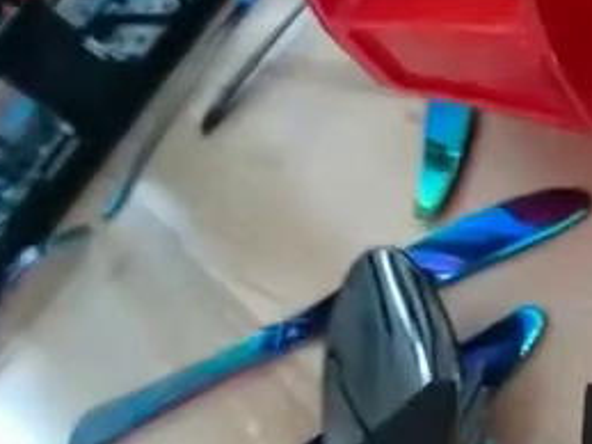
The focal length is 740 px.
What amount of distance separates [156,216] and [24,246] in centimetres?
16.4

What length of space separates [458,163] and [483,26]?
0.07 metres

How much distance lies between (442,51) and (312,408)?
0.10m

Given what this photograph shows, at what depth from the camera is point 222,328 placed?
0.903ft

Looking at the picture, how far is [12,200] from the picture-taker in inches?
20.64

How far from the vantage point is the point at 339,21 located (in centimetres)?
20.7

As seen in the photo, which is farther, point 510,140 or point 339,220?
point 339,220

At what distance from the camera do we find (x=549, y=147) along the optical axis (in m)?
0.19

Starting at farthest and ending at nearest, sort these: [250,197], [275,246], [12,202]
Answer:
[12,202], [250,197], [275,246]

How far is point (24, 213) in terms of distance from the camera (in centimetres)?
52.3

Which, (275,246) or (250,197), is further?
(250,197)

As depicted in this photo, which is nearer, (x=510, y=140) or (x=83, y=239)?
(x=510, y=140)

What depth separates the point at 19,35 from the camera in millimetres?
510

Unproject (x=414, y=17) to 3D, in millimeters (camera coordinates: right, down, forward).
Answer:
(28, -47, 172)

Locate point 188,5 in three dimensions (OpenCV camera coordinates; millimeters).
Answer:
(-67, -143, 535)

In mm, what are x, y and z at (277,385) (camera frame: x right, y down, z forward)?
(-5, 49, 227)

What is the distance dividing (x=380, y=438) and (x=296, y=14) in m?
0.34

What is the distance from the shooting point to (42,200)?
0.53 meters

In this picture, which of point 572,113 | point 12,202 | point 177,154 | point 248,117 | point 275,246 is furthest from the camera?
point 12,202

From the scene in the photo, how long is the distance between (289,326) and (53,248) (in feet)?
0.99

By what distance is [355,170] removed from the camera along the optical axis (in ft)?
0.88

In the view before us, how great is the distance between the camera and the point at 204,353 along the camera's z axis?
27.6 centimetres

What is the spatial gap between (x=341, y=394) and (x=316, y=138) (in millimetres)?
155
